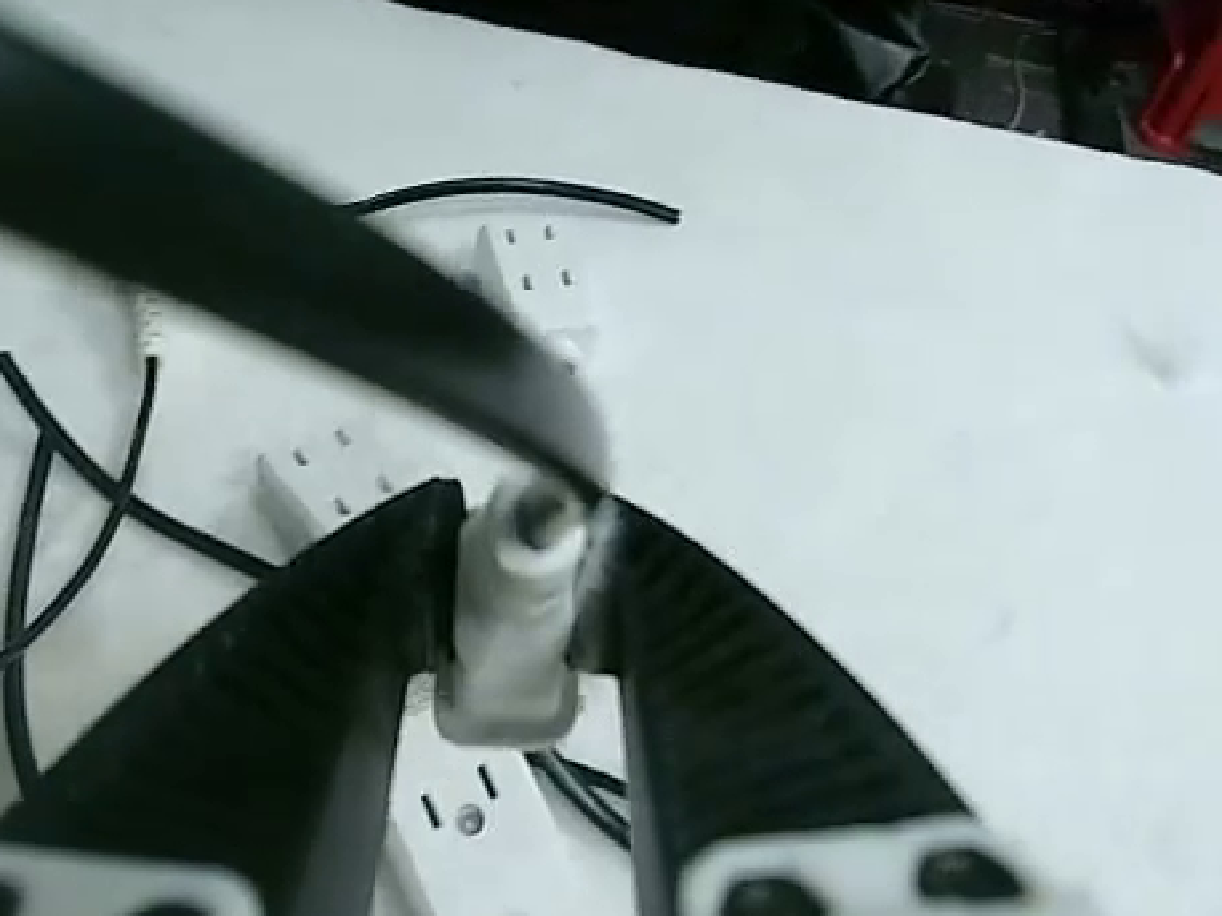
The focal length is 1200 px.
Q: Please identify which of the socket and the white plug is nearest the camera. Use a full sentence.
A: Of the socket and the white plug, nearest the camera position is the white plug.
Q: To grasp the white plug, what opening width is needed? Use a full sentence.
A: From the image, the width of the white plug is estimated at 1.2 centimeters.
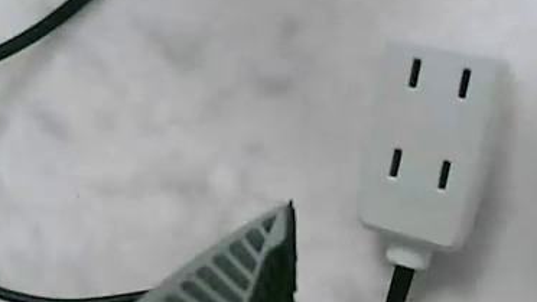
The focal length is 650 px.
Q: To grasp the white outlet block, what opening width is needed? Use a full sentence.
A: From the image, the width of the white outlet block is estimated at 3.1 centimeters.
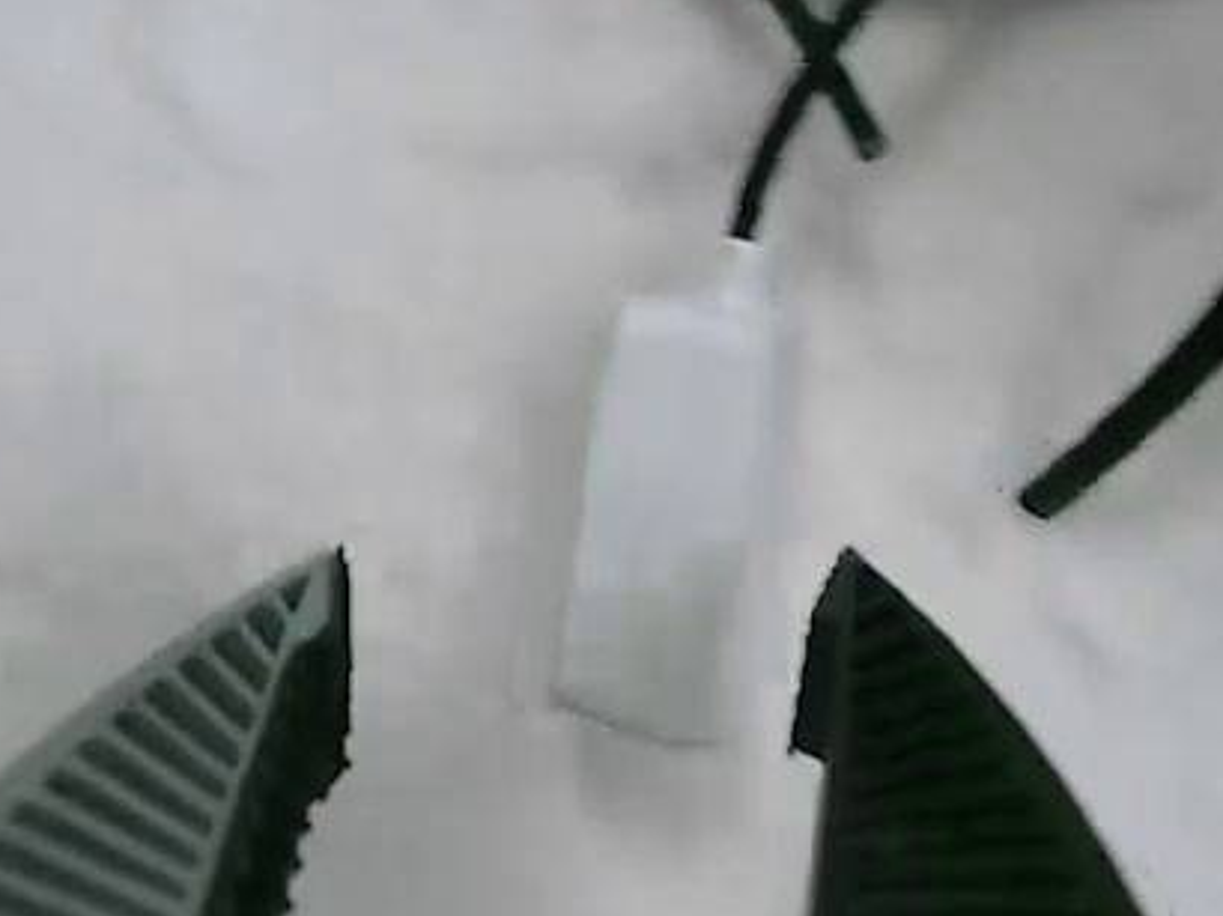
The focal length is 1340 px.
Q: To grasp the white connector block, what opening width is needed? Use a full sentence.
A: From the image, the width of the white connector block is estimated at 2.4 centimeters.
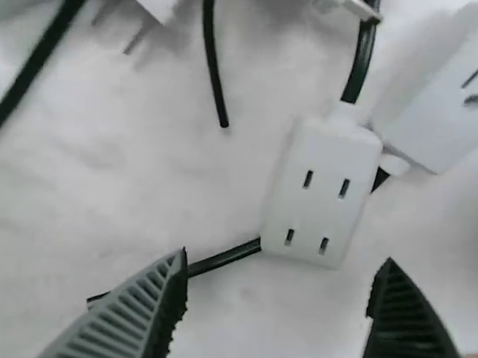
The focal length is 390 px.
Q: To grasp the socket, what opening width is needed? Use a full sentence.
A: From the image, the width of the socket is estimated at 3.2 centimeters.
